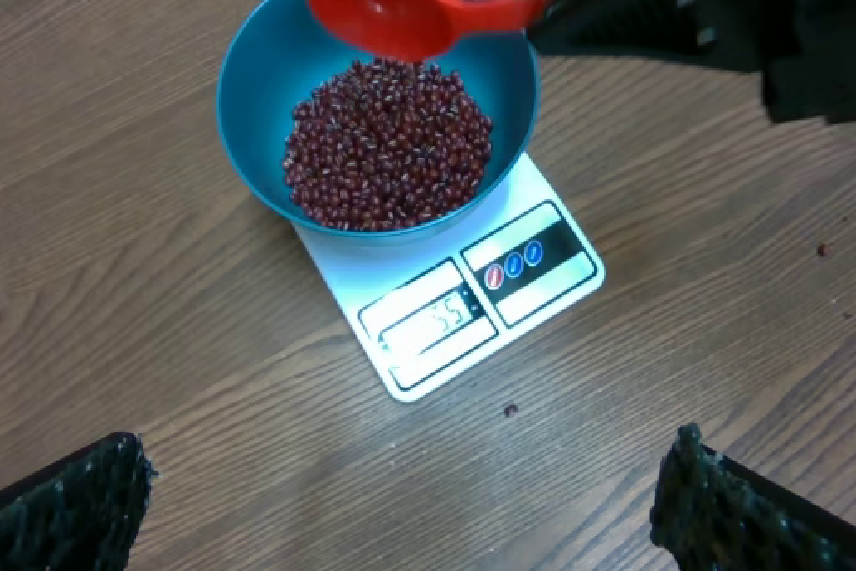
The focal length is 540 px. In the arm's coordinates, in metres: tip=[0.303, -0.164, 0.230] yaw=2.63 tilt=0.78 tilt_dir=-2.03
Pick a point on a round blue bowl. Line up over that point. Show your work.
Round blue bowl: pixel (284, 57)
Spot straight below the gripper: (427, 456)
Error right in the picture ≈ -0.083 m
Error up in the picture ≈ 0.224 m
Picture right, in the arm's axes = (cos(yaw), sin(yaw)) = (cos(2.63), sin(2.63)) = (-0.872, 0.490)
Picture up, in the arm's axes = (-sin(yaw), cos(yaw)) = (-0.490, -0.872)
Move = error right · picture right + error up · picture up = -0.083 · (-0.872, 0.490) + 0.224 · (-0.490, -0.872) = (-0.037, -0.236) m
Goal = tip + move = (0.303, -0.164) + (-0.037, -0.236) = (0.266, -0.400) m
Length of the move = √((-0.037)² + (-0.236)²) = 0.239 m
Lined up before moving (within 0.02 m)? 0.239 ≥ 0.02, so no
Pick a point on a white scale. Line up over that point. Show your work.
White scale: pixel (443, 296)
Spot straight below the gripper: (427, 456)
Error right in the picture ≈ 0.010 m
Error up in the picture ≈ 0.092 m
Picture right, in the arm's axes = (cos(yaw), sin(yaw)) = (cos(2.63), sin(2.63)) = (-0.872, 0.490)
Picture up, in the arm's axes = (-sin(yaw), cos(yaw)) = (-0.490, -0.872)
Move = error right · picture right + error up · picture up = 0.010 · (-0.872, 0.490) + 0.092 · (-0.490, -0.872) = (-0.054, -0.075) m
Goal = tip + move = (0.303, -0.164) + (-0.054, -0.075) = (0.249, -0.239) m
Length of the move = √((-0.054)² + (-0.075)²) = 0.092 m
Lined up before moving (within 0.02 m)? 0.092 ≥ 0.02, so no
